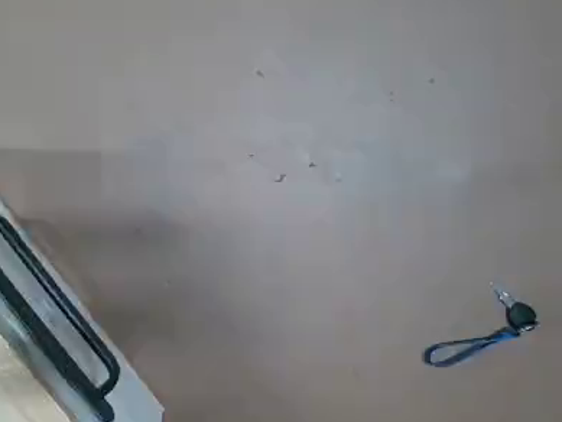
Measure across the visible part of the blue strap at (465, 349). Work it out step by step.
True size ≈ 10.1 cm
Edges: (424, 359), (516, 337)
Size in the image = √((516 - 424)² + (359 - 337)²) = 95 px
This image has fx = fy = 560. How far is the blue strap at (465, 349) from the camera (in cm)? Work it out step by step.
Distance from the camera = focal length · true size / size in the image = 560 · 10.1 / 95 = 59.5 cm
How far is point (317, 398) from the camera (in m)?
0.60
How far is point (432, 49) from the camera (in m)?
0.54
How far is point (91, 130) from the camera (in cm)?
55.6
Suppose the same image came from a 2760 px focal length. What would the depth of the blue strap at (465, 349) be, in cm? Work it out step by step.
Distance from the camera = focal length · true size / size in the image = 2760 · 10.1 / 95 = 293.4 cm
